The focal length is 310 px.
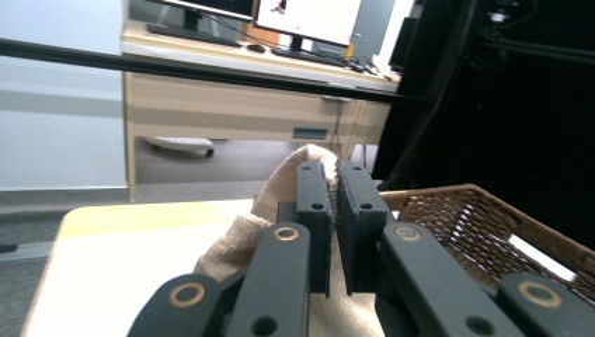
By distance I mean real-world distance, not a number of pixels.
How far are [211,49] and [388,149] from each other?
108.0 cm

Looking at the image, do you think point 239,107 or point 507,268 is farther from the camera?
point 239,107

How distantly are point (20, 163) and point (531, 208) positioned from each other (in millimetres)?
2130

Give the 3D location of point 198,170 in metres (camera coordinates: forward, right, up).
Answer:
(1.866, -0.609, -0.012)

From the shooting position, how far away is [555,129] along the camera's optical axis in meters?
1.212

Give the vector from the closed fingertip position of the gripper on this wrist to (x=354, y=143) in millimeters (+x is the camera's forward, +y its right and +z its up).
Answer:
(1771, 338, 160)

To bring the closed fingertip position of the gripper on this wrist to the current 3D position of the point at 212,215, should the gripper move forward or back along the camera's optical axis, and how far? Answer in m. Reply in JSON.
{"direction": "forward", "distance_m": 0.379}

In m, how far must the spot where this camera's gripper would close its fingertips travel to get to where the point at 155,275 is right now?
0.322

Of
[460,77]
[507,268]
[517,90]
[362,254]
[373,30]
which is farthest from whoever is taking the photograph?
[373,30]

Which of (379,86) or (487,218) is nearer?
(487,218)

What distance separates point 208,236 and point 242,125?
1161 mm

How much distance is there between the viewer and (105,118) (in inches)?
49.79

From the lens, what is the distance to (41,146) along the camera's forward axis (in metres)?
1.226

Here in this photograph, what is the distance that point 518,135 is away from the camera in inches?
52.49

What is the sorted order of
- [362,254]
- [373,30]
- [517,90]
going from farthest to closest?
[373,30]
[517,90]
[362,254]

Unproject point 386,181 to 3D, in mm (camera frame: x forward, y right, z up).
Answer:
(1652, 480, -72)

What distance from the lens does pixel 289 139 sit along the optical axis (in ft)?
5.571

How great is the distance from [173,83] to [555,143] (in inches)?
63.00

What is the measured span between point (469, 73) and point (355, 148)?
0.784 metres

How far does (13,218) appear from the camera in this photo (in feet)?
4.002

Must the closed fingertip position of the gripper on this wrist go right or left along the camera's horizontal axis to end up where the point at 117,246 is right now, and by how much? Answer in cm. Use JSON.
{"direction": "left", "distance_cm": 23.9}

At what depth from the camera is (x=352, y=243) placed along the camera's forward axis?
0.084 metres

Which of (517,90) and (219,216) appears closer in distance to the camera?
(219,216)

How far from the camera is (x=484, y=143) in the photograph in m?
1.466

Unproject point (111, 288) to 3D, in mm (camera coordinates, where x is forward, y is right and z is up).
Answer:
(329, -203, -131)

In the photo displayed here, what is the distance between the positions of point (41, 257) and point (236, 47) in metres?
1.176

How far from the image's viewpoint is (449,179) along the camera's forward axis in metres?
1.636
